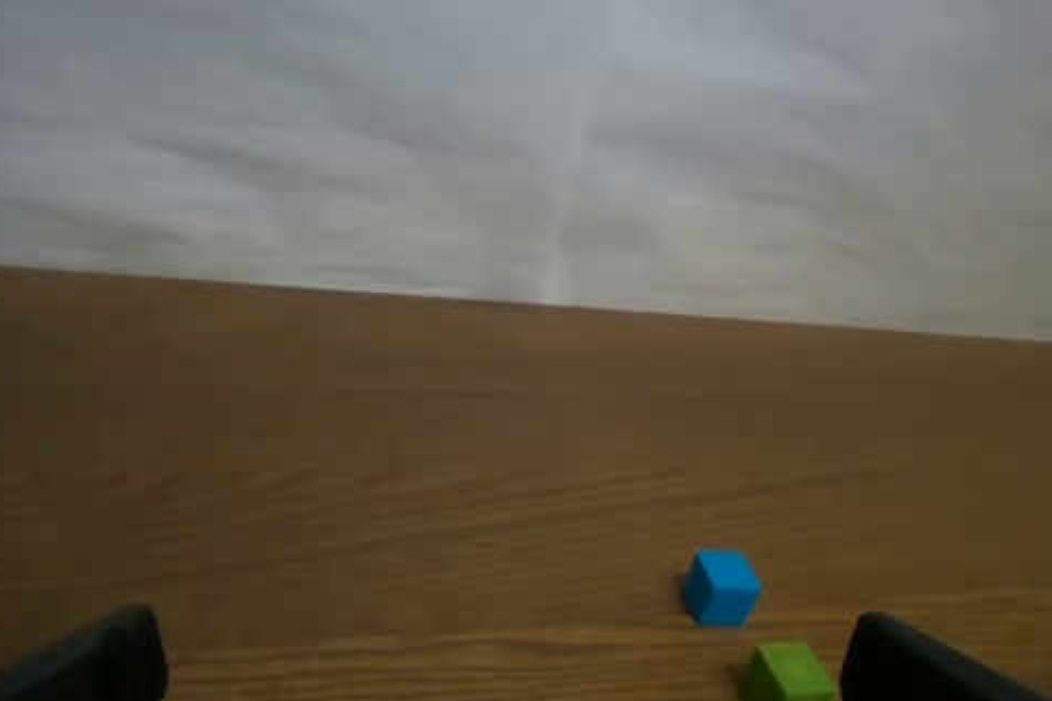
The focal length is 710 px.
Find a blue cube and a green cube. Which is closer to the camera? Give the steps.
Blue cube: pixel (721, 590), depth ≈ 34.4 cm
Green cube: pixel (789, 688), depth ≈ 29.6 cm
Comparison: 29.6 < 34.4
Closer: green cube
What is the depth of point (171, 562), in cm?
32.7
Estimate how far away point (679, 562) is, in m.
0.392
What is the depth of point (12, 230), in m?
0.535
